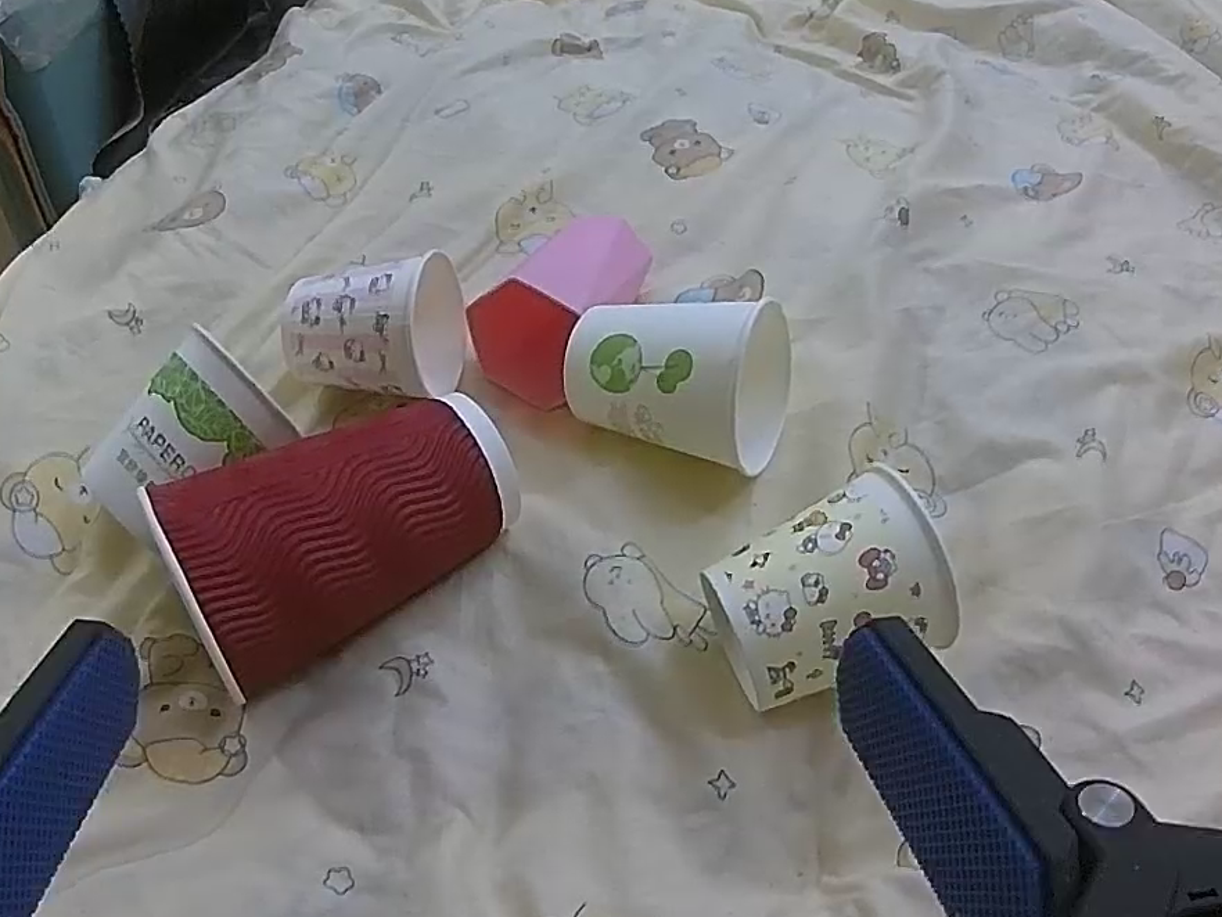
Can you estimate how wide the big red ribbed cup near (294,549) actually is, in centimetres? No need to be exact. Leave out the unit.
7
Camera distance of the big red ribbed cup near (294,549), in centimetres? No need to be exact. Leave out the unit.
28
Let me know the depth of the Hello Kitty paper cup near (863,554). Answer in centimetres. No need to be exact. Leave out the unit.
24
